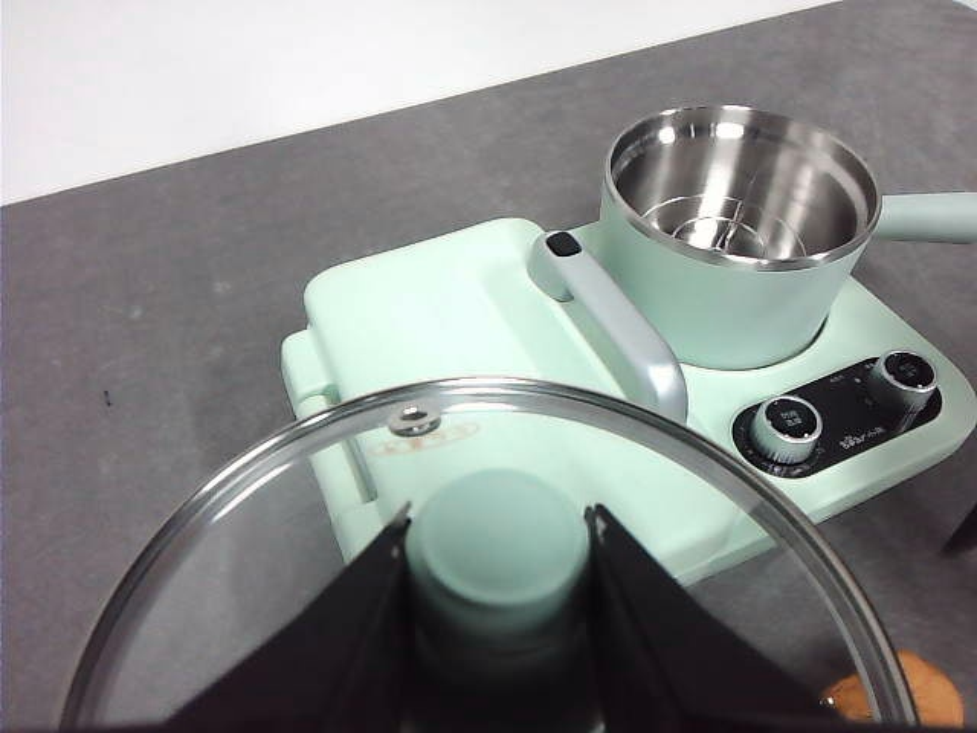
> Before I pick it up, is the small mint-green cylindrical steamer at pixel (x=741, y=213) wider than 300 mm? Return a boolean.
false
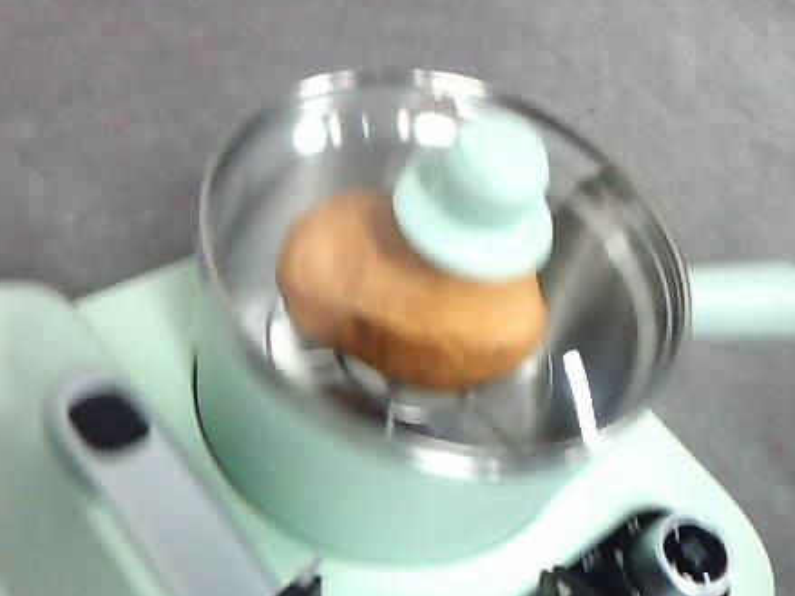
> Before I pick it up, is the mint-green knob at pixel (x=469, y=207) wider than 60 mm? Return a boolean.
false
